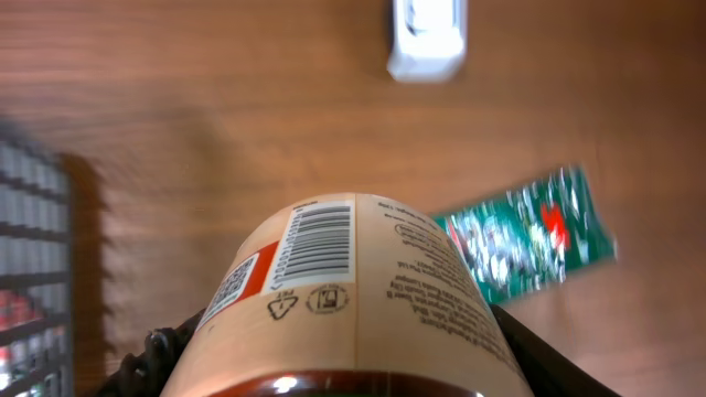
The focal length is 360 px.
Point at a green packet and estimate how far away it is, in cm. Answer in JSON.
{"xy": [531, 236], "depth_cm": 49.2}
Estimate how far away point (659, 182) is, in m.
0.57
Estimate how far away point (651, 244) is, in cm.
54.6
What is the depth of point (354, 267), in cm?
7.3
